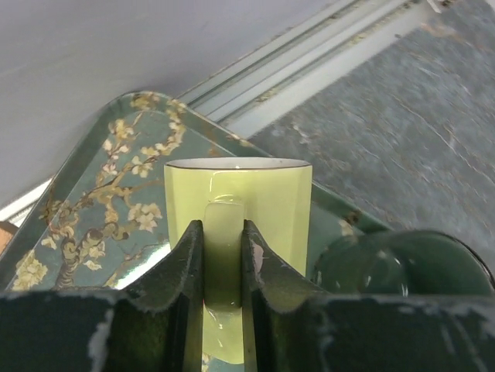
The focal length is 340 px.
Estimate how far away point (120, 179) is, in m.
0.276
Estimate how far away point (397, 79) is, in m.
0.307
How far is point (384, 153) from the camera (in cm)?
29.6
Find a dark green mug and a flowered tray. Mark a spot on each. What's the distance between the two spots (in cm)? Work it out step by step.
Dark green mug: at (417, 261), depth ≈ 24.6 cm
Flowered tray: at (89, 240), depth ≈ 26.7 cm
Gap across the image ≈ 25.2 cm
Depth gap = 26.7 − 24.6 = 2.1 cm
Total distance = √(gap across the image² + depth gap²) = √(25.2² + 2.1²) = 25.3 cm
